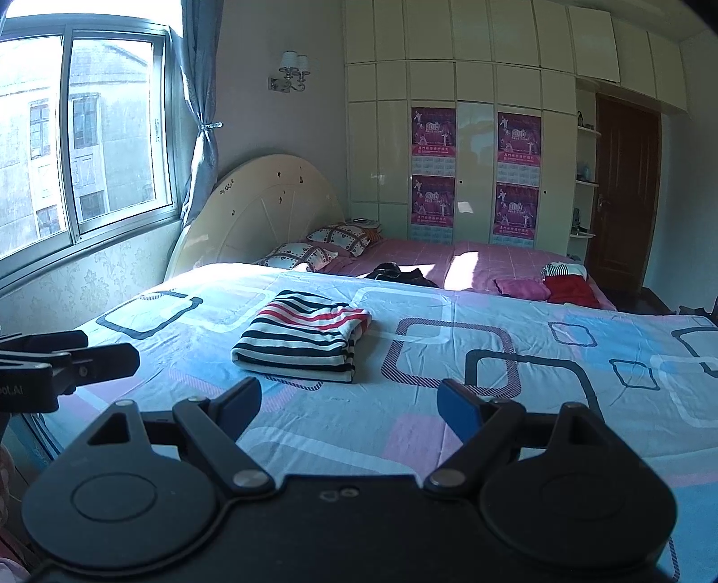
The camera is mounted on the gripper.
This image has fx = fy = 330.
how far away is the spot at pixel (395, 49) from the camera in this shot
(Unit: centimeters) 228cm.
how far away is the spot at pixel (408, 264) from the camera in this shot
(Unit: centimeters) 204cm.
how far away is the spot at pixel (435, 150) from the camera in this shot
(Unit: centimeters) 260cm.
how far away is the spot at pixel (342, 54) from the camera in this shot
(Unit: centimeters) 241cm.
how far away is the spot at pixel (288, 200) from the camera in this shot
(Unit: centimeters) 204cm.
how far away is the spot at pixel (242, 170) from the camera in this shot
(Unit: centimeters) 159cm.
